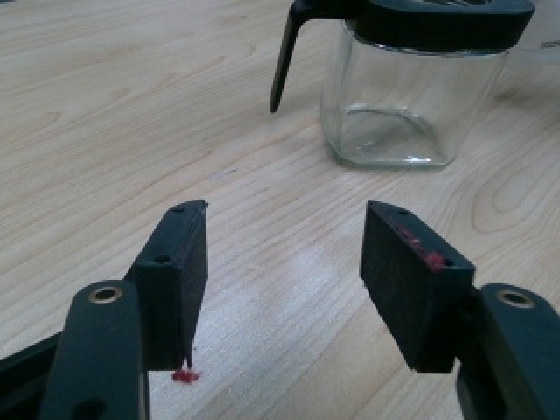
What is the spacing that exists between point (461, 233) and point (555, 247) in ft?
0.136

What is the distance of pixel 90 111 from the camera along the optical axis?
0.231 m

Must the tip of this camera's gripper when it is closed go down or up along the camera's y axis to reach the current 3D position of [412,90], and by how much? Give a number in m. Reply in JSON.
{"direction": "up", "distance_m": 0.064}

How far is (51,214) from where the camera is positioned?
6.61 inches

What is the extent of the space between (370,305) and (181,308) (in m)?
0.098

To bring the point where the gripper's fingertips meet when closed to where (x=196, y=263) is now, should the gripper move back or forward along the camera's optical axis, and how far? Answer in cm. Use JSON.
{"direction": "back", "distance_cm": 3.1}

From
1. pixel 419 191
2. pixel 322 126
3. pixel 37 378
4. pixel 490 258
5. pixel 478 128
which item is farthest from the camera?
pixel 478 128

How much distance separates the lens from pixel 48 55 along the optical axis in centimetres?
28.2

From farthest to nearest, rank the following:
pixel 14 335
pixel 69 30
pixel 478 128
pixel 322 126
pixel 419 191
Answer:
1. pixel 69 30
2. pixel 478 128
3. pixel 322 126
4. pixel 419 191
5. pixel 14 335

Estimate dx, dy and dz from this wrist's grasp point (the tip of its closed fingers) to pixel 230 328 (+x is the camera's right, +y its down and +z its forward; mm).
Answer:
(-18, 35, 23)

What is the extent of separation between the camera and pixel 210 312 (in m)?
0.141

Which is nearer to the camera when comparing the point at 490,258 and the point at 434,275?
the point at 434,275

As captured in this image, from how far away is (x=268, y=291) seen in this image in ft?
0.493

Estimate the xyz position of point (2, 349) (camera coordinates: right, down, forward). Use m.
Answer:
(-0.095, 0.048, 0.122)

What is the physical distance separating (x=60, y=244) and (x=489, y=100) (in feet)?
0.948

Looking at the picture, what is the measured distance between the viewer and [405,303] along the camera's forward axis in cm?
8.2

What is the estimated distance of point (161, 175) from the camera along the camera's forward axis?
19.4cm

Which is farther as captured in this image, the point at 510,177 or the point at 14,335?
the point at 510,177

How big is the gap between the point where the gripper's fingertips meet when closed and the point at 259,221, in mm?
64

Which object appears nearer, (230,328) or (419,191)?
(230,328)

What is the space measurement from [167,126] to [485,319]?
0.202m

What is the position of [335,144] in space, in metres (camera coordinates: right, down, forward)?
(0.029, -0.036, 0.209)

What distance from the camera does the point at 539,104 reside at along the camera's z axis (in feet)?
0.929

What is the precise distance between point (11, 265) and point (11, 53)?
22.3cm

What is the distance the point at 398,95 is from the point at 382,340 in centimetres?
11.2

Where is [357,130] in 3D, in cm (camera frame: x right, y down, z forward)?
(3.9, -4.0, 19.7)

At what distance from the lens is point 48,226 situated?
6.38 inches
